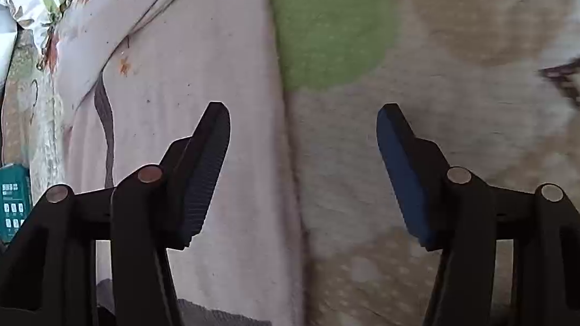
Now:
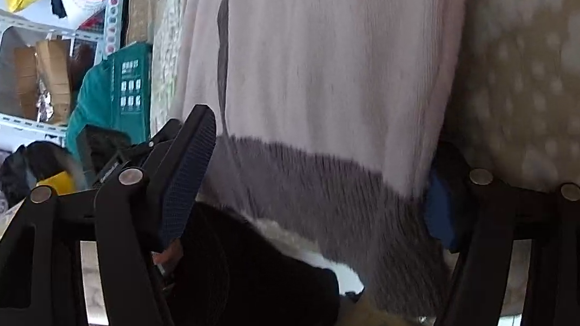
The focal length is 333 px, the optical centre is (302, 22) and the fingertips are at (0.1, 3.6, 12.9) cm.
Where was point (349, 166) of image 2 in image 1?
[238, 317]
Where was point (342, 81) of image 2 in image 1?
[220, 276]
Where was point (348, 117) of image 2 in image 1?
[233, 293]
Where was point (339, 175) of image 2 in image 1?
[232, 322]
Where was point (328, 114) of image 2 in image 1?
[215, 289]
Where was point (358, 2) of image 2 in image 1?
[223, 233]
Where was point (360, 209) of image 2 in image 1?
out of view
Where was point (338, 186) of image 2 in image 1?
out of view
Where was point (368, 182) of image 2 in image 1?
out of view
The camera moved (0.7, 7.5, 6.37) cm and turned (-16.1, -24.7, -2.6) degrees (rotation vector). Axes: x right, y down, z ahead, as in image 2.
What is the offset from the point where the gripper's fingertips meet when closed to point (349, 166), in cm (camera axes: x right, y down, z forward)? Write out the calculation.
In image 1: (238, 317)
Lens distortion: too large to triangulate
Depth by eye ≈ 12.7 cm
Right of the camera ≈ 1.9 cm
Down from the camera ≈ 5.9 cm
Offset = (right, down, depth) - fingertips = (1.9, 5.9, 12.7) - (0.1, 3.6, 12.9) = (1.8, 2.3, -0.2) cm
Between the fingers? no
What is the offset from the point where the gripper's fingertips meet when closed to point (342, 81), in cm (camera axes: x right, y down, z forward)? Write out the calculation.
In image 1: (220, 276)
Lens distortion: too large to triangulate
Depth by eye ≈ 13.6 cm
Right of the camera = (x - centre x) * depth / focal length = (342 - 302) * 13.6 / 333 = 1.6 cm
Down from the camera = (y - centre y) * depth / focal length = (81 - 22) * 13.6 / 333 = 2.4 cm
Offset = (right, down, depth) - fingertips = (1.6, 2.4, 13.6) - (0.1, 3.6, 12.9) = (1.5, -1.2, 0.7) cm
Between the fingers? maybe
